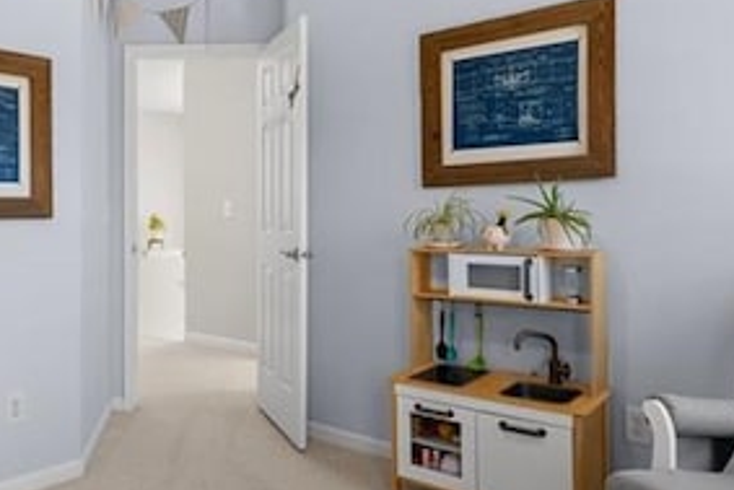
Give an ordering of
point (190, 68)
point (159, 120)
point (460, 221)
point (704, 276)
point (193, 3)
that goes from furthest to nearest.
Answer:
point (159, 120)
point (190, 68)
point (193, 3)
point (460, 221)
point (704, 276)

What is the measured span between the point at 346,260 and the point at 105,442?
142 cm

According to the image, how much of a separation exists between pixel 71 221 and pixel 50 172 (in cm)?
23

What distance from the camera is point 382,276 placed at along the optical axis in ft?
11.4

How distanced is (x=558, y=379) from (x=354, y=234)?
42.7 inches

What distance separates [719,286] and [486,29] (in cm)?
123

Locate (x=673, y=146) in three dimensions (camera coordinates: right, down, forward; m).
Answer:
(1.00, -0.34, 2.76)

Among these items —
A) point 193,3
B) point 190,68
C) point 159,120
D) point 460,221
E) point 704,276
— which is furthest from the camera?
point 159,120

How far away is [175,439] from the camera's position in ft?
11.7

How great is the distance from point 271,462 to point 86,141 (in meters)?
1.64

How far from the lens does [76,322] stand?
298 cm

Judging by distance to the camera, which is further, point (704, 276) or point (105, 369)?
point (105, 369)

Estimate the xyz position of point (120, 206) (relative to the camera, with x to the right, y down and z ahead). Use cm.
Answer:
(-135, -21, 393)

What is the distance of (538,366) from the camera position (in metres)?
3.12

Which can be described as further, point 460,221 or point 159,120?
point 159,120

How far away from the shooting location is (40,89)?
2743 mm

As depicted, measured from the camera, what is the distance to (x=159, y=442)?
11.5 ft

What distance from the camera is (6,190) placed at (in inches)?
104

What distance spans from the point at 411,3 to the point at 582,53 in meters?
0.79

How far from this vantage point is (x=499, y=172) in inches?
122

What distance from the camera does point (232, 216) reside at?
5.88 metres

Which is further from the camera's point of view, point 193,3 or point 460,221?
point 193,3

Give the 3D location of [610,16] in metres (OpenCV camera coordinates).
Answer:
(0.83, -0.81, 2.81)
